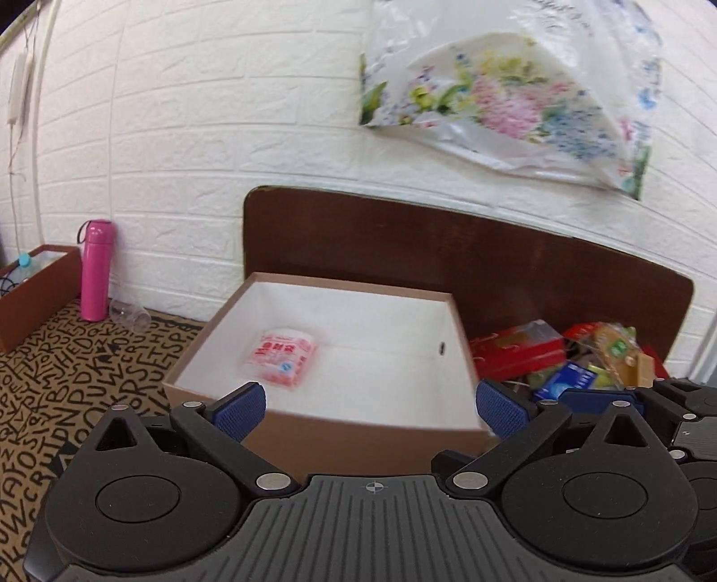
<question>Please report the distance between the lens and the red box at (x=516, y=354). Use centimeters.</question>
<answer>Roughly 43.4 centimetres</answer>
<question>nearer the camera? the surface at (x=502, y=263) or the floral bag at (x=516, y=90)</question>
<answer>The floral bag at (x=516, y=90)</answer>
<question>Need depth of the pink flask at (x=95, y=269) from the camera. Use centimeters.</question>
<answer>Roughly 49.4 centimetres</answer>
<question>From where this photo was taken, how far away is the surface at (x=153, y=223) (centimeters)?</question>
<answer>Roughly 52.1 centimetres</answer>
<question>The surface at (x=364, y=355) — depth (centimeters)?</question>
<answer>Roughly 54.4 centimetres</answer>
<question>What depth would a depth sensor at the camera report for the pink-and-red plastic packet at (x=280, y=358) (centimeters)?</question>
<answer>Roughly 45.8 centimetres</answer>
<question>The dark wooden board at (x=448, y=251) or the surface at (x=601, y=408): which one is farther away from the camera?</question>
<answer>The dark wooden board at (x=448, y=251)</answer>
